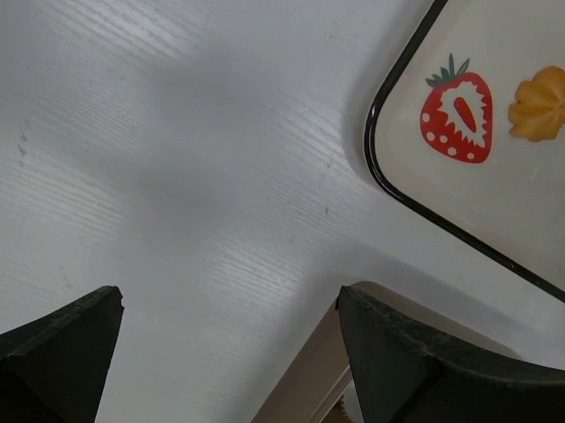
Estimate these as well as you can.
required lateral move for the strawberry-printed tray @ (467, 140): right
lateral move to align with the orange-yellow cookie (centimeters): right 19
fingertip advance needed to reach the orange-yellow cookie (centimeters): 14
the strawberry-printed tray forward distance from tips along the approach axis (centimeters): 13
